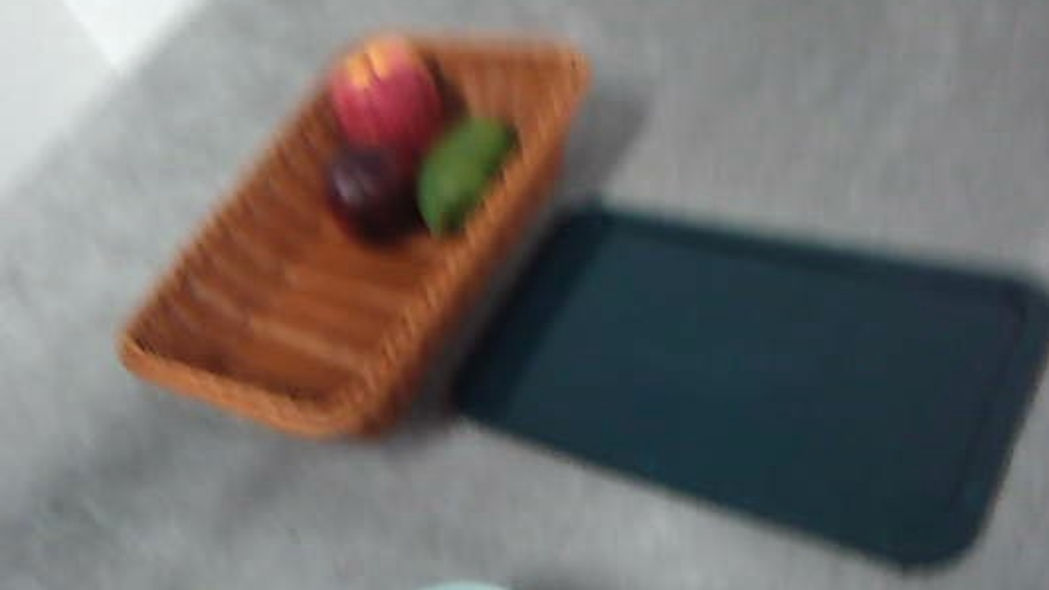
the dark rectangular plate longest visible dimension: 0.27 metres
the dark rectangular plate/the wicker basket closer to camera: The dark rectangular plate
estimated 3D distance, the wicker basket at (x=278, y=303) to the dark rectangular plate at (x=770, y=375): 0.31 metres
